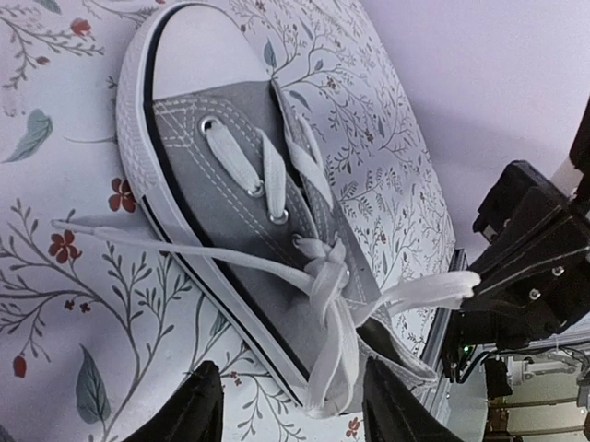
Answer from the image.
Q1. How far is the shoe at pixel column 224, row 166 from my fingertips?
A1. 83 millimeters.

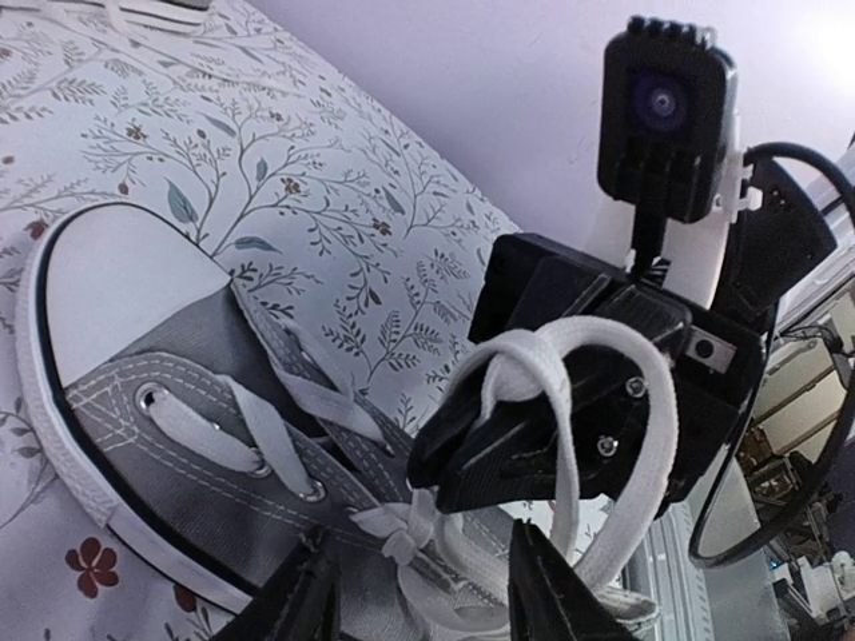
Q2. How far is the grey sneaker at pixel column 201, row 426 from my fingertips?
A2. 62 millimeters.

